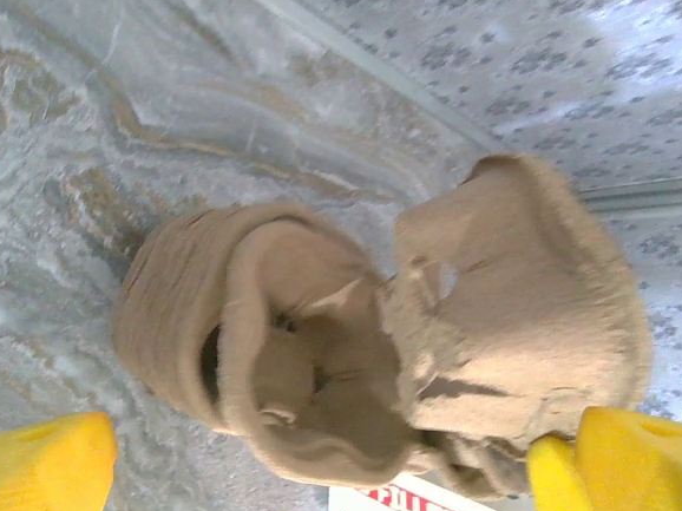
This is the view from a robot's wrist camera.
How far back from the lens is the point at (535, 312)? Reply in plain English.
Depth: 13.5 cm.
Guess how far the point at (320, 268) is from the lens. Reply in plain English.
Depth: 21.5 cm.
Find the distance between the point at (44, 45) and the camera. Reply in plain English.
The point at (44, 45) sits about 26.2 cm away.
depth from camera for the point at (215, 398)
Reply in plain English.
The camera is 18.5 cm from the point at (215, 398).
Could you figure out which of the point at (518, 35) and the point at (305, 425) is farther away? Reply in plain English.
the point at (518, 35)
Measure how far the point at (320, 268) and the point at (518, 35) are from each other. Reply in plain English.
That's roughly 32.1 cm.
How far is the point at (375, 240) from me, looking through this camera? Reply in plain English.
43.1 cm, roughly.
